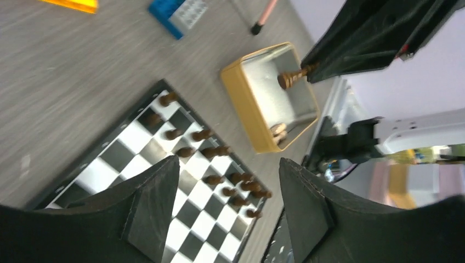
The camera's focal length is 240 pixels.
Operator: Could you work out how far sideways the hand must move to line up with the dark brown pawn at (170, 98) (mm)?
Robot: 80 to the left
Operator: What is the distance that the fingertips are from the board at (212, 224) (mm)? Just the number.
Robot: 246
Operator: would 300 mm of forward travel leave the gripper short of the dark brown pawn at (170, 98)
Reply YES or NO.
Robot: NO
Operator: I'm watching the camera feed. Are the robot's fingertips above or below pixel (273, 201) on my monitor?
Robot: above
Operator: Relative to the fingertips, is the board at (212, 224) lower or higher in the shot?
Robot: lower
